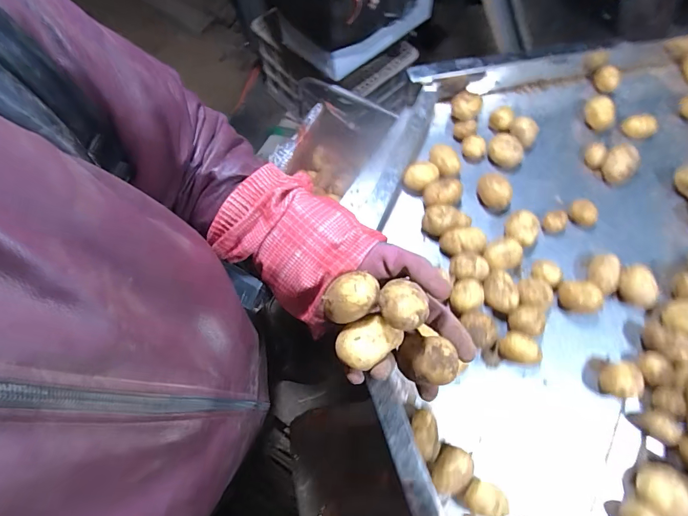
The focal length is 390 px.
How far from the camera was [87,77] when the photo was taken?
219 mm

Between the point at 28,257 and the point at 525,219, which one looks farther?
the point at 525,219

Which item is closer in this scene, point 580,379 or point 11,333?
point 11,333

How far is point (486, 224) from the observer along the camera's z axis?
1.774 ft

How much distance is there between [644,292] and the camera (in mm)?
454

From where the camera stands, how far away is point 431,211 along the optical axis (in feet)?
1.64

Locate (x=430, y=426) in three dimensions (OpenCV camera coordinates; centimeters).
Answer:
(9.1, 17.8, 40.8)

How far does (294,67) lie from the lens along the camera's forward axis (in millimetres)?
1257

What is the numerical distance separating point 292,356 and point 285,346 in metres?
0.04

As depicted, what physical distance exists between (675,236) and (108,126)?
0.67 m

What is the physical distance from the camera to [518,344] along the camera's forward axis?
0.44 metres

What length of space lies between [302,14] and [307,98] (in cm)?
41.6

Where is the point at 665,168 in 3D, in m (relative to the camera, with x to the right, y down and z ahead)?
(0.459, -0.128, 0.550)

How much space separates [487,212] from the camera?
1.783 ft

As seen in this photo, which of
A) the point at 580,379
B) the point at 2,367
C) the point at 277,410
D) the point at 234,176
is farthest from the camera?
the point at 277,410

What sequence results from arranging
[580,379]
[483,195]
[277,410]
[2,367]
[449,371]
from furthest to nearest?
[277,410]
[483,195]
[580,379]
[449,371]
[2,367]

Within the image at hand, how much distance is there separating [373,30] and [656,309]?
0.94 metres

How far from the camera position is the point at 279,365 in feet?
3.71

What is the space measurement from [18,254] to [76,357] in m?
0.05

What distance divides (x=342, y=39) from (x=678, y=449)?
1.05 m

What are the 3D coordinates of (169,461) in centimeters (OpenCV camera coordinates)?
(-10.2, 11.9, 22.5)

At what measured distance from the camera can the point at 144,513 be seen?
0.21 m

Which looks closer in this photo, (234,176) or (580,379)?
(234,176)
